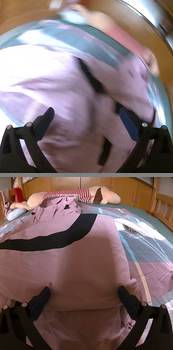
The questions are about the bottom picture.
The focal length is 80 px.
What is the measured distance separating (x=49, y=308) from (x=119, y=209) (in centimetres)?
67.9

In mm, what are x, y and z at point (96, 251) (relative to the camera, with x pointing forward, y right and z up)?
(131, 17, 19)

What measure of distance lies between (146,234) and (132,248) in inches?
6.93

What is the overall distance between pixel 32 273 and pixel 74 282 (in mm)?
71

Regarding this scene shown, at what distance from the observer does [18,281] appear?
10.0cm

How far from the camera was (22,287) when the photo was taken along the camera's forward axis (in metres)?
0.095

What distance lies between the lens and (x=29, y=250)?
136 mm

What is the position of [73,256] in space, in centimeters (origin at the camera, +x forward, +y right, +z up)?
(12.6, -2.0, 1.0)

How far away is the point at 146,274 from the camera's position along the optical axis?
0.146 m

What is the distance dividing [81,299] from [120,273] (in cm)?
6.5

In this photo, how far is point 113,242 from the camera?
14.5 cm

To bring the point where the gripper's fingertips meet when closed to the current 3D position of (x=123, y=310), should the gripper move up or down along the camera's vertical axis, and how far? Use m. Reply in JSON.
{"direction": "down", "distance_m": 0.024}

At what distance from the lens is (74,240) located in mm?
146

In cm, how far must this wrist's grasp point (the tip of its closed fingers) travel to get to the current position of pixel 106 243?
8.3

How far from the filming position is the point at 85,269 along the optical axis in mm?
114

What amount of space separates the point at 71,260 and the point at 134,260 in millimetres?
143

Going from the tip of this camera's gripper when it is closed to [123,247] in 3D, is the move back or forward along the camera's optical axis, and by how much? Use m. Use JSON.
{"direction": "forward", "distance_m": 0.067}

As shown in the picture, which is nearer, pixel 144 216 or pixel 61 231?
pixel 61 231

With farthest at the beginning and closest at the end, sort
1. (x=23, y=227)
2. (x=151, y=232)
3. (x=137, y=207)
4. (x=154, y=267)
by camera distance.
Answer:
(x=137, y=207) > (x=151, y=232) > (x=23, y=227) > (x=154, y=267)

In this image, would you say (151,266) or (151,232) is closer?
(151,266)

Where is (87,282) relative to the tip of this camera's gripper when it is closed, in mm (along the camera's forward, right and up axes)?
(-25, 2, 12)

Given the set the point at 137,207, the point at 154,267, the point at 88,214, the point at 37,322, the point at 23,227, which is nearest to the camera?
the point at 37,322

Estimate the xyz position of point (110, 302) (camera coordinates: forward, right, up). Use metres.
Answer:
(0.091, 0.031, -0.049)

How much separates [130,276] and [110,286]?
0.139ft

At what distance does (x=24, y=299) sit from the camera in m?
0.086

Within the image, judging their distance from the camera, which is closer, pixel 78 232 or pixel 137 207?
pixel 78 232

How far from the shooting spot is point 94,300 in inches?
3.63
